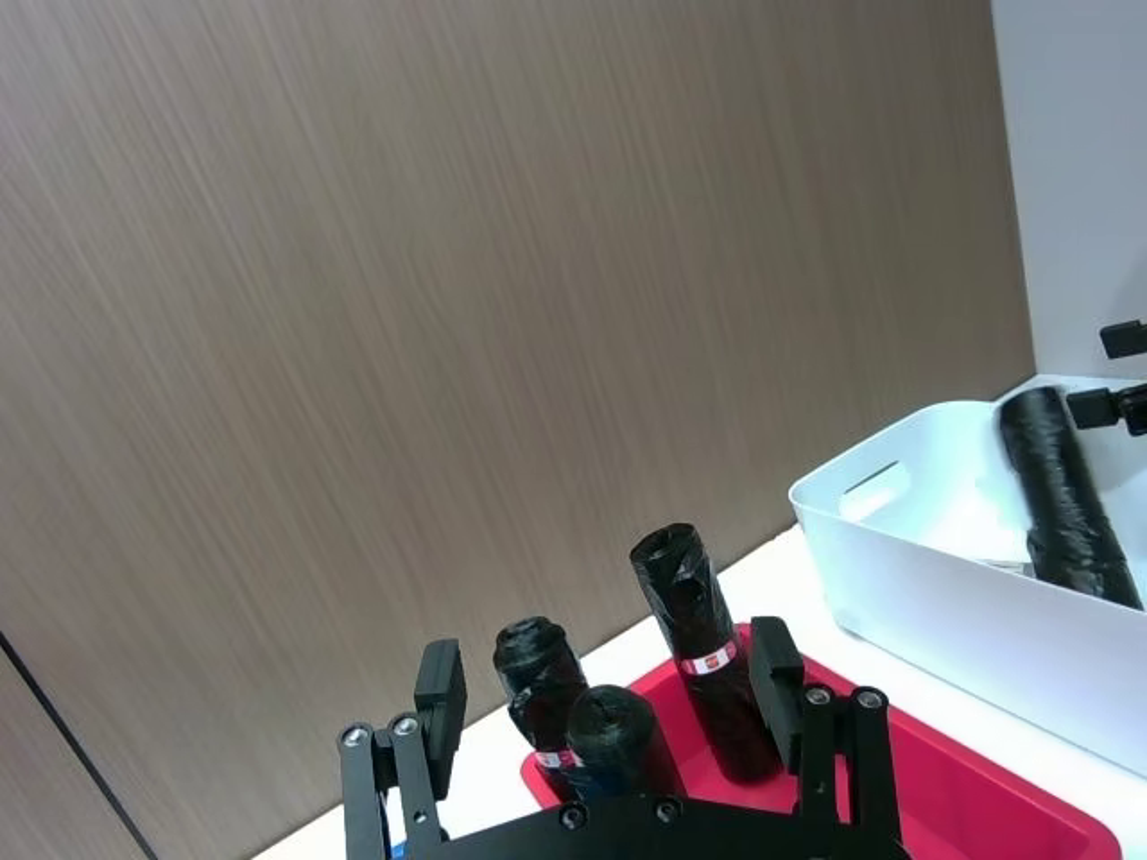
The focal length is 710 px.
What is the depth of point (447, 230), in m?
0.523
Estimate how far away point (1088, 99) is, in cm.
69.4
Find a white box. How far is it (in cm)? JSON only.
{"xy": [905, 518], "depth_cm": 59.1}
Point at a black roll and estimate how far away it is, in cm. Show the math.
Location: (671, 563)
Endpoints: (657, 530), (763, 777)
Apparent span = √((763 - 657)² + (777 - 530)²) = 269 px
Real span ≈ 16.3 cm
Distance = focal length · real span / apparent span = 710 · 16.3 / 269 = 43.0 cm
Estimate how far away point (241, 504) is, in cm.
48.2
